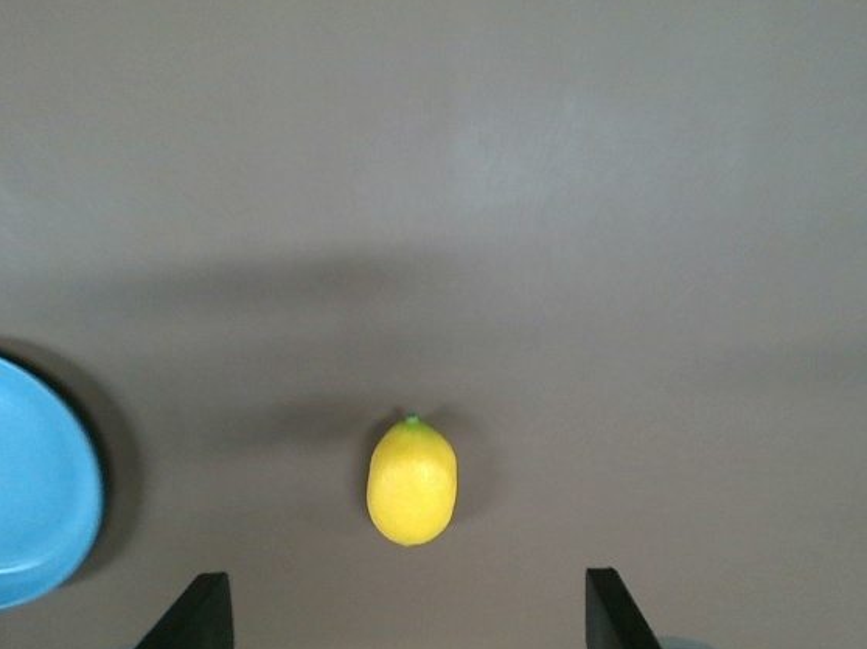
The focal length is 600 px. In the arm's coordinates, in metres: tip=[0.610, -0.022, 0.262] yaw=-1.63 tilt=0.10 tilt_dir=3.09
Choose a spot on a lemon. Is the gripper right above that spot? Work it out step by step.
Lemon: pixel (412, 465)
Going straight down, the gripper lands at: (430, 365)
Error right in the picture ≈ -0.011 m
Error up in the picture ≈ -0.053 m
Picture right, in the arm's axes = (cos(yaw), sin(yaw)) = (cos(-1.63), sin(-1.63)) = (-0.059, -0.998)
Picture up, in the arm's axes = (-sin(yaw), cos(yaw)) = (0.998, -0.059)
Move = error right × picture right + error up × picture up = -0.011 × (-0.059, -0.998) + (-0.053) × (0.998, -0.059) = (-0.052, 0.014) m
Target = tip + move = (0.610, -0.022) + (-0.052, 0.014) = (0.558, -0.008) m
Length of the move = √((-0.052)² + 0.014²) = 0.054 m
Lined up (within 0.02 m)? 0.054 ≥ 0.02, so no
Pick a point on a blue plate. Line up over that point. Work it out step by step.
Blue plate: pixel (27, 492)
Going straight down, the gripper lands at: (430, 365)
Error right in the picture ≈ -0.290 m
Error up in the picture ≈ -0.086 m
Picture right, in the arm's axes = (cos(yaw), sin(yaw)) = (cos(-1.63), sin(-1.63)) = (-0.059, -0.998)
Picture up, in the arm's axes = (-sin(yaw), cos(yaw)) = (0.998, -0.059)
Move = error right × picture right + error up × picture up = -0.290 × (-0.059, -0.998) + (-0.086) × (0.998, -0.059) = (-0.069, 0.294) m
Target = tip + move = (0.610, -0.022) + (-0.069, 0.294) = (0.541, 0.272) m
Length of the move = √((-0.069)² + 0.294²) = 0.302 m
Lined up already (within 0.02 m)? 0.302 ≥ 0.02, so no
